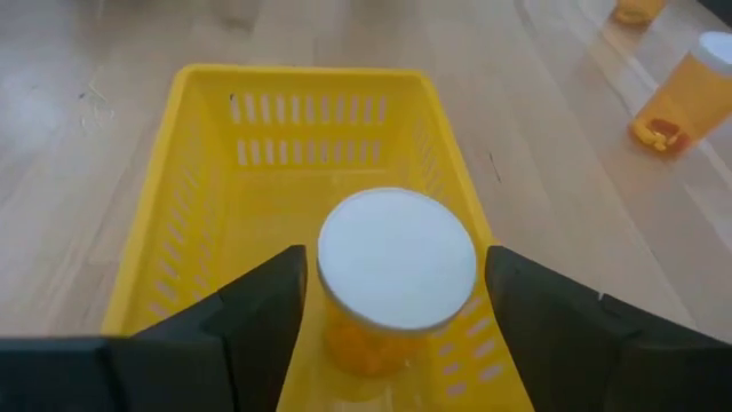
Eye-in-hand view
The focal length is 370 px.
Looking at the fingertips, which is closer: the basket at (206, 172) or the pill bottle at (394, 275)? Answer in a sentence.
Between the basket at (206, 172) and the pill bottle at (394, 275), the end effector is closest to the pill bottle.
